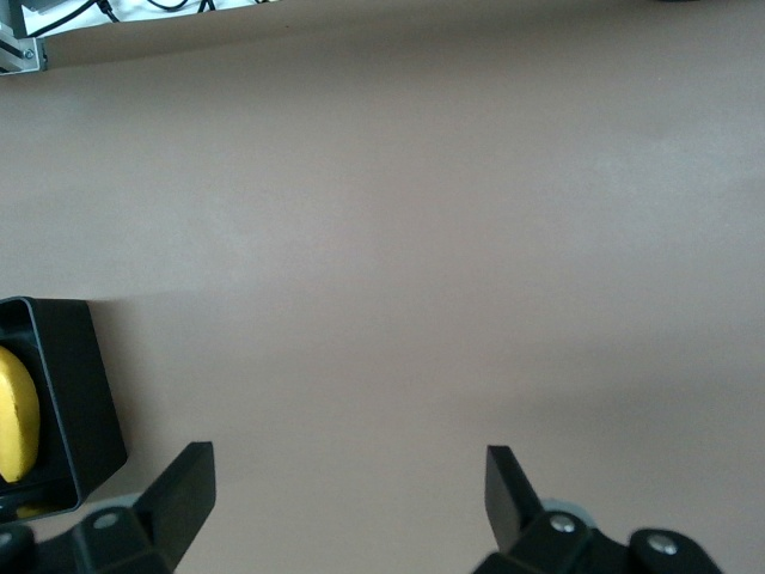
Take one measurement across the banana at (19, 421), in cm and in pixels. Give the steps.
Physical size ≈ 14.3 cm
Opposite edges: (19, 360), (19, 480)
Apparent size = 480 − 360 = 120 px
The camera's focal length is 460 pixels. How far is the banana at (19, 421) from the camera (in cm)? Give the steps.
Depth = focal length × physical size ÷ apparent size = 460 × 14.3 ÷ 120 = 54.8 cm
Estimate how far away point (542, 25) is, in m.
0.559
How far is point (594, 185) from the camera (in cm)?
56.1
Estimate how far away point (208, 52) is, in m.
0.582
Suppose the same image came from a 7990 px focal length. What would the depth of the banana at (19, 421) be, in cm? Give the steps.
Depth = focal length × physical size ÷ apparent size = 7990 × 14.3 ÷ 120 = 952.1 cm
